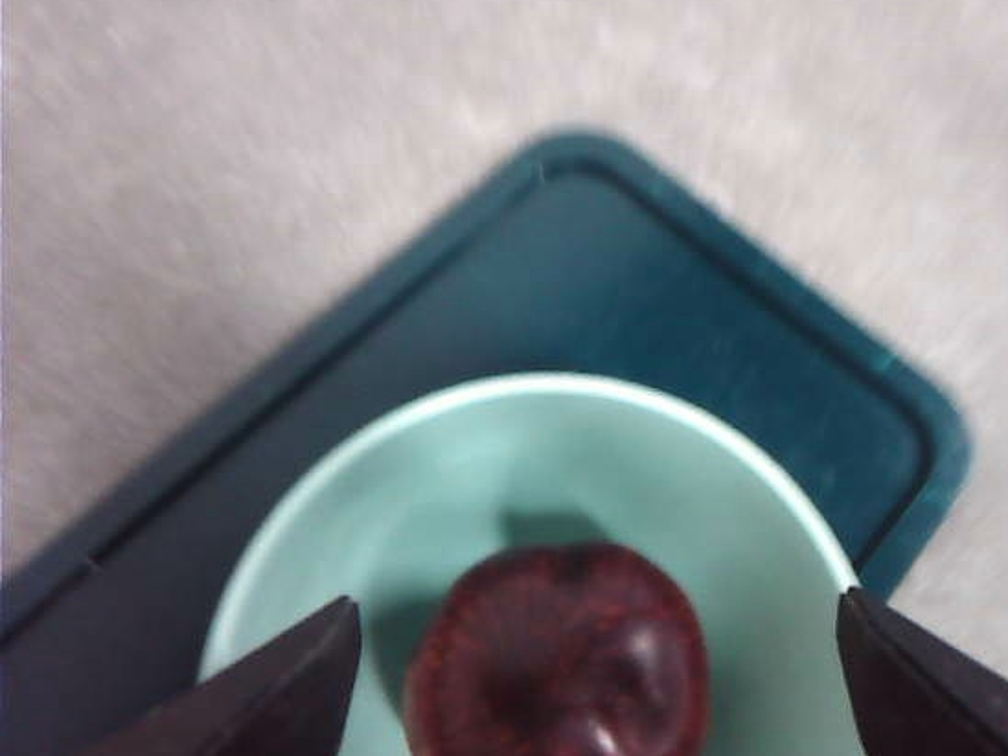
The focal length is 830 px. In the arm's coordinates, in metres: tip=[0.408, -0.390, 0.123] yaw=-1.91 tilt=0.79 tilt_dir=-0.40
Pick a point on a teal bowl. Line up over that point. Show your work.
Teal bowl: at (736, 488)
Spot straight below the gripper: (597, 650)
Gap right in the image ≈ 0.031 m
Gap up in the image ≈ 0.036 m
Image right, in the arm's axes = (cos(yaw), sin(yaw)) = (cos(-1.91), sin(-1.91)) = (-0.333, -0.943)
Image up, in the arm's axes = (-sin(yaw), cos(yaw)) = (0.943, -0.333)
Move = gap right * image right + gap up * image up = 0.031 * (-0.333, -0.943) + 0.036 * (0.943, -0.333) = (0.024, -0.041) m
Target = tip + move = (0.408, -0.390) + (0.024, -0.041) = (0.432, -0.431) m
Distance to move = sqrt(0.024^2 + (-0.041)^2) = 0.048 m
Lined up already (within 0.02 m)? 0.048 >= 0.02, so no
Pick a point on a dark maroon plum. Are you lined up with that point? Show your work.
Dark maroon plum: at (558, 694)
Spot straight below the gripper: (597, 650)
Gap right in the image ≈ -0.007 m
Gap up in the image ≈ -0.008 m
Image right, in the arm's axes = (cos(yaw), sin(yaw)) = (cos(-1.91), sin(-1.91)) = (-0.333, -0.943)
Image up, in the arm's axes = (-sin(yaw), cos(yaw)) = (0.943, -0.333)
Move = gap right * image right + gap up * image up = -0.007 * (-0.333, -0.943) + (-0.008) * (0.943, -0.333) = (-0.005, 0.009) m
Target = tip + move = (0.408, -0.390) + (-0.005, 0.009) = (0.403, -0.381) m
Distance to move = sqrt((-0.005)^2 + 0.009^2) = 0.010 m
Lined up (within 0.02 m)? 0.010 < 0.02, so yes
